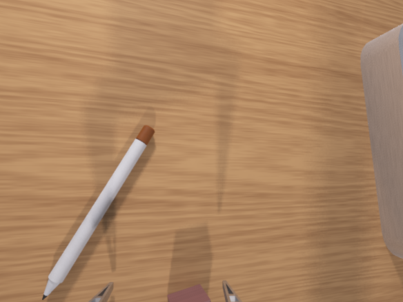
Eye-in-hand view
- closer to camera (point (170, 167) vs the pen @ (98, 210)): the pen @ (98, 210)
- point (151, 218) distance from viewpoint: 18.2 cm
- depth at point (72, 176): 16.8 cm
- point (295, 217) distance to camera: 22.3 cm
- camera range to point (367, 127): 26.3 cm
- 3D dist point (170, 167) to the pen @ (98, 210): 6.1 cm
